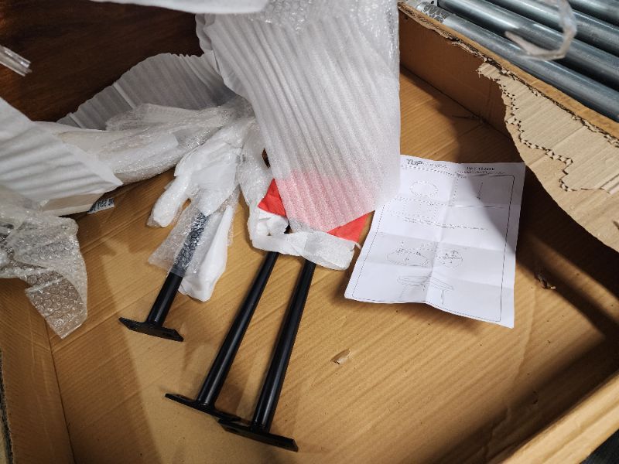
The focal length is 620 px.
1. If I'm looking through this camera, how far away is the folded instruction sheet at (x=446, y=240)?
Around 99.7 centimetres.
